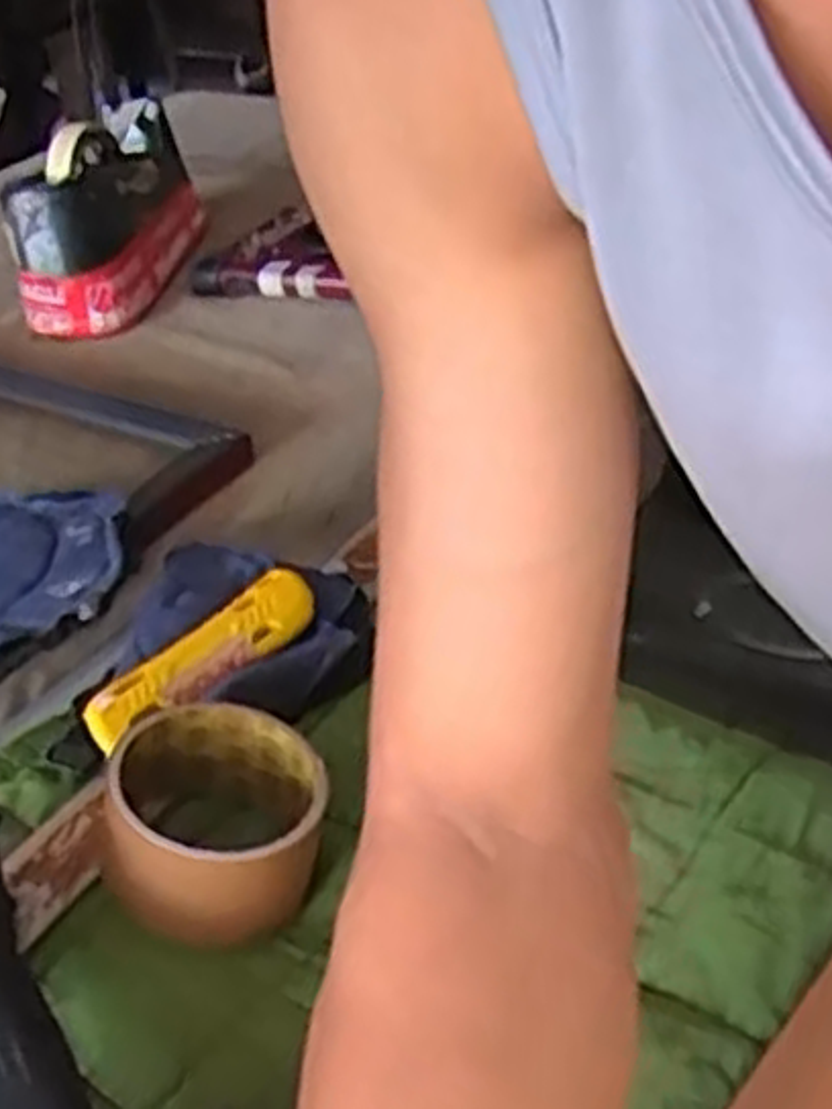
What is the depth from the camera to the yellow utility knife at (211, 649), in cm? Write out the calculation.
Edges: (90, 739), (309, 584)
Actual size parallel to the image plane ≈ 12.2 cm
Apparent size = √((309 - 90)² + (739 - 584)²) = 268 px
Focal length ≈ 1330 px
Distance = focal length · actual size / apparent size = 1330 · 12.2 / 268 = 60.5 cm
